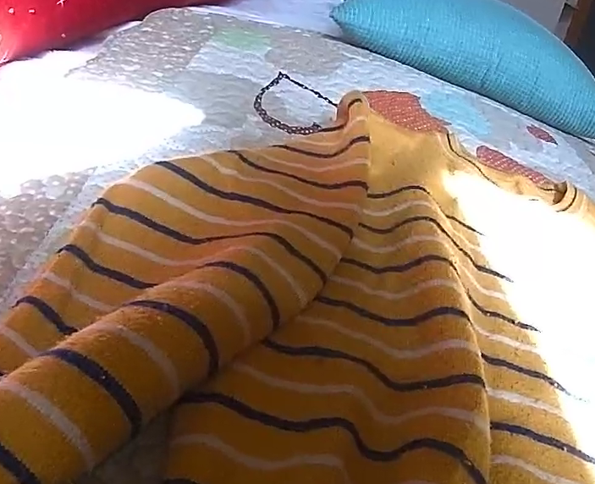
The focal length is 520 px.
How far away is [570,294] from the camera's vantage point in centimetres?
32.3

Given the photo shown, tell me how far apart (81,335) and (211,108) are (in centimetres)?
30.7

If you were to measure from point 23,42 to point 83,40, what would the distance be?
113 millimetres

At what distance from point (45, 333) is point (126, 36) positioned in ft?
1.499

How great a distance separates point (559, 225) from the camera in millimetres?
400

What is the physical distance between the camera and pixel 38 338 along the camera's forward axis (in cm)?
18.8

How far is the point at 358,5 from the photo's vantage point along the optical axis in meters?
0.625

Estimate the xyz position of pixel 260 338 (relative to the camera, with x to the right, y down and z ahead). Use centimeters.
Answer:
(-1.5, 4.0, 21.3)

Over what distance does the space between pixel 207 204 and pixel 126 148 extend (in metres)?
0.096

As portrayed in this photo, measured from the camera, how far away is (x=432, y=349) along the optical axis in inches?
9.02

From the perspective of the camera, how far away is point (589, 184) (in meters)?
0.539

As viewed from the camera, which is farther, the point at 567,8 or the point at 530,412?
the point at 567,8

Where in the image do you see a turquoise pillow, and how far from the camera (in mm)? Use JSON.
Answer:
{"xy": [471, 45], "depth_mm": 630}

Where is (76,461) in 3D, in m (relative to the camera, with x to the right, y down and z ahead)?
(-0.063, 0.061, 0.130)

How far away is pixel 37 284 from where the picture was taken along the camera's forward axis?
0.702 feet

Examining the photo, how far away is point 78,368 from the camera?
0.475ft

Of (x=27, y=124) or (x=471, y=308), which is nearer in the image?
(x=471, y=308)

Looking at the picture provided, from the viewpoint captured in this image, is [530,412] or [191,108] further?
[191,108]
